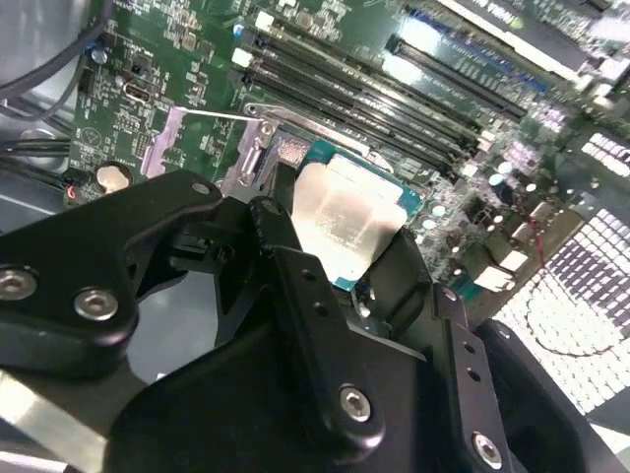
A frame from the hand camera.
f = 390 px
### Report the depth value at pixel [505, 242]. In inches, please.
Roughly 10.6 inches from the viewpoint.

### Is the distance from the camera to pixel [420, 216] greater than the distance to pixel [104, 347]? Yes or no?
yes

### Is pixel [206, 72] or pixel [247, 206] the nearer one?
Pixel [247, 206], it seems.

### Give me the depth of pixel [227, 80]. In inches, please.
Depth: 8.9 inches.

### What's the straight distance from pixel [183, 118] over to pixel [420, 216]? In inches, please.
About 6.7 inches apart.

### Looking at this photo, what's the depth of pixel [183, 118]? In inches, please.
Maybe 9.3 inches.

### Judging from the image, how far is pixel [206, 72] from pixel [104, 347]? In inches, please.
roughly 7.9 inches

